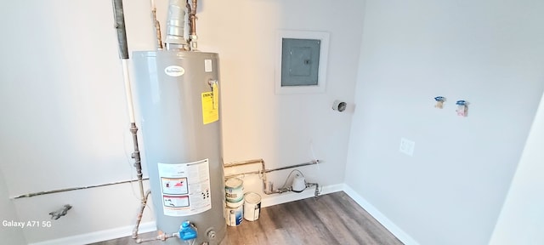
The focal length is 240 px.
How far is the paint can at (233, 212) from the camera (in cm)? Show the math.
Edges: (234, 202), (234, 226)
True size ≈ 20.1 cm
Size in the image = 226 - 202 = 24 px
Distance from the camera = focal length × true size / size in the image = 240 × 20.1 / 24 = 201.0 cm
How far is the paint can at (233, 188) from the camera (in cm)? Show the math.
Edges: (234, 177), (234, 202)
True size ≈ 20.6 cm
Size in the image = 202 - 177 = 25 px
Distance from the camera = focal length × true size / size in the image = 240 × 20.6 / 25 = 197.8 cm
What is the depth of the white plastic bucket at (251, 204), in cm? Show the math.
Edges: (253, 192), (251, 221)
True size ≈ 25.3 cm
Size in the image = √((253 - 251)² + (221 - 192)²) = 29 px
Distance from the camera = focal length × true size / size in the image = 240 × 25.3 / 29 = 209.4 cm
